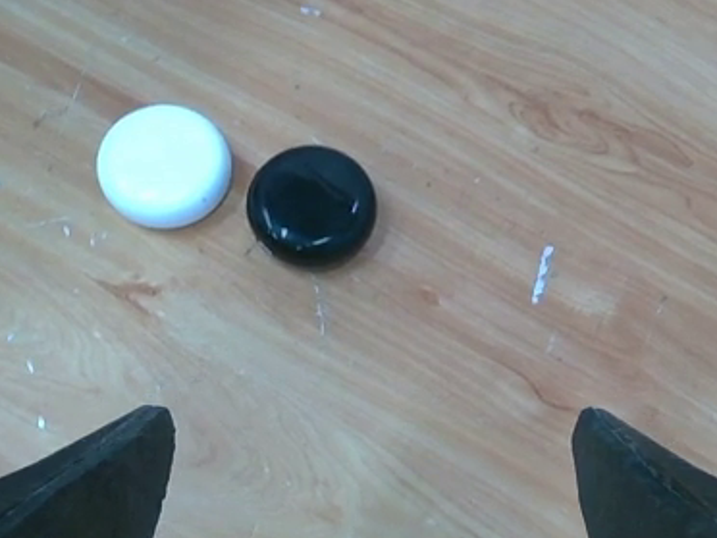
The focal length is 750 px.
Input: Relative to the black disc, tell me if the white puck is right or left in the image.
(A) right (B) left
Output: B
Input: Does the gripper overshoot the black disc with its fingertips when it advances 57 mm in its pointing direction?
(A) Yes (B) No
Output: B
